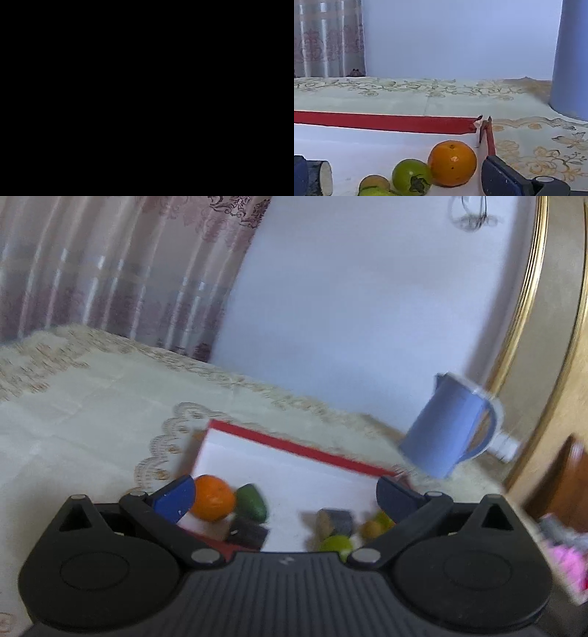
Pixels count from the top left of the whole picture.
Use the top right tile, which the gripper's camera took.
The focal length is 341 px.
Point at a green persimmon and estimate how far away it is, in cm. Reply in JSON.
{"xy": [410, 177], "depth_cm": 27.4}
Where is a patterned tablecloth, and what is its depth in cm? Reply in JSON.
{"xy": [579, 153], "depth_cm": 34.5}
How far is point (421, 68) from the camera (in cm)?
133.1
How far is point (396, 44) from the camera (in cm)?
137.5
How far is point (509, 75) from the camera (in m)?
1.144
